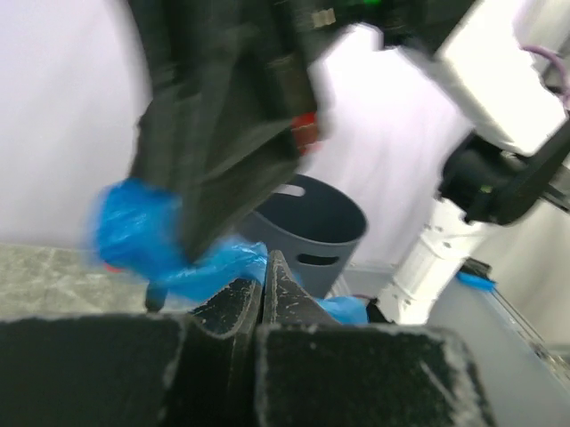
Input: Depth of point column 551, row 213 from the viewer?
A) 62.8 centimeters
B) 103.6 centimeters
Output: B)
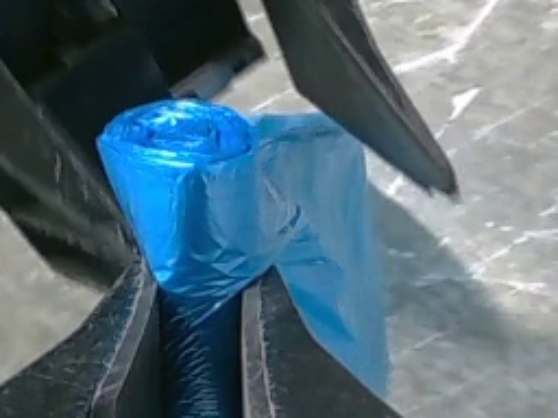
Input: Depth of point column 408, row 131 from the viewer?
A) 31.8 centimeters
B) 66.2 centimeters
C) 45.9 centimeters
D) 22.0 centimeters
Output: D)
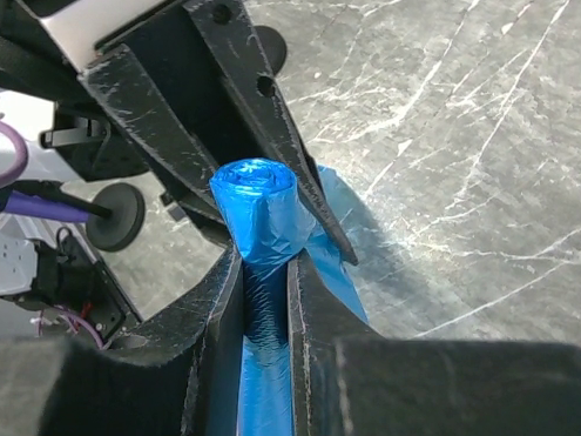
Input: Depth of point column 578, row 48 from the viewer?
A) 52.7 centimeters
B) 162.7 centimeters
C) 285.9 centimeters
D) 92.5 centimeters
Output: A)
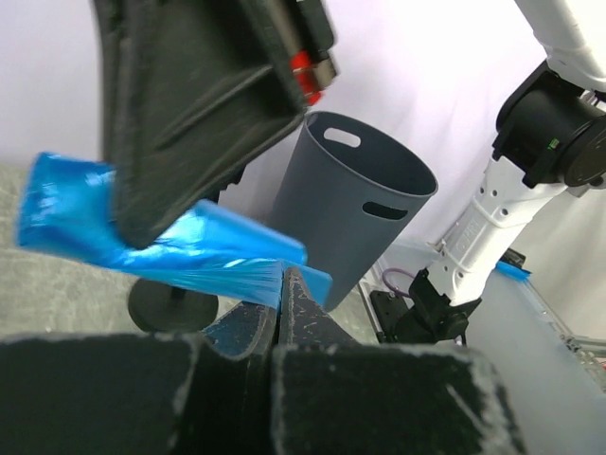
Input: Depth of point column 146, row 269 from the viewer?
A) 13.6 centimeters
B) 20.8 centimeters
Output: A)
